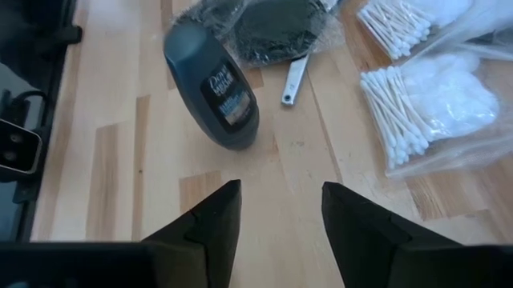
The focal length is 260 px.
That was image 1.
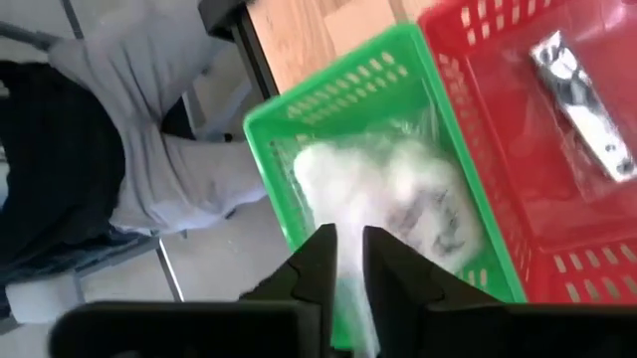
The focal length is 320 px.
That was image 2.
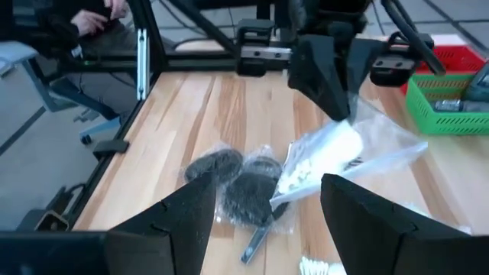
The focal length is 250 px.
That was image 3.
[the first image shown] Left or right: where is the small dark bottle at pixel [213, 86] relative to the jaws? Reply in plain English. The small dark bottle at pixel [213, 86]? left.
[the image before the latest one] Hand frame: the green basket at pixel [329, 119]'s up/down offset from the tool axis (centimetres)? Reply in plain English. Jog 1.8 cm up.
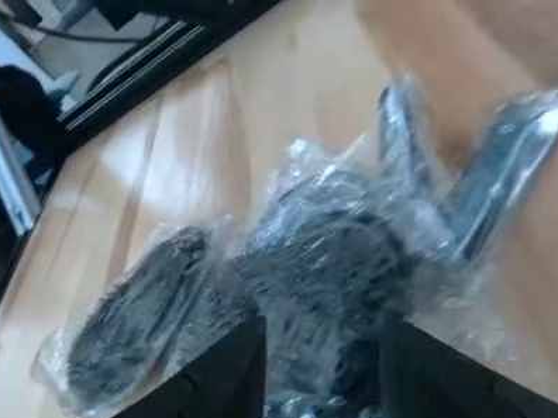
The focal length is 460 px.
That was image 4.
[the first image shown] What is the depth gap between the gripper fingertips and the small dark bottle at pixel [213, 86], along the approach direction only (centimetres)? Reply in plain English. Around 6.0 cm forward.
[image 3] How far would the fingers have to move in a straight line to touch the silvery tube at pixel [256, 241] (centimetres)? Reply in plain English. That's about 23.4 cm.
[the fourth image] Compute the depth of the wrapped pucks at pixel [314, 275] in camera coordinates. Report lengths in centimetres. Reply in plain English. The camera is 14.8 cm from the wrapped pucks at pixel [314, 275].
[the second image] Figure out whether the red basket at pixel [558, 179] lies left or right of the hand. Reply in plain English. Easy: right.
